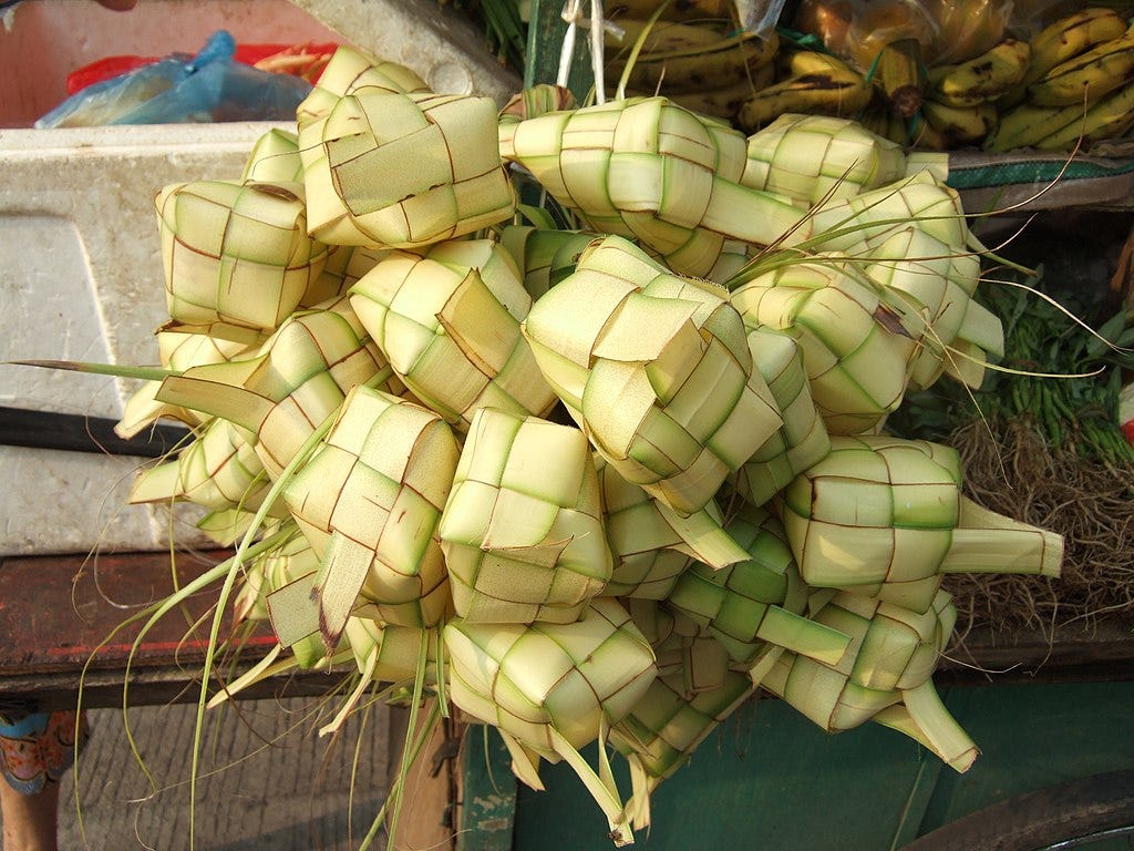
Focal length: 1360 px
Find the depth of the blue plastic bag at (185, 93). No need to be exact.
116 centimetres or so.
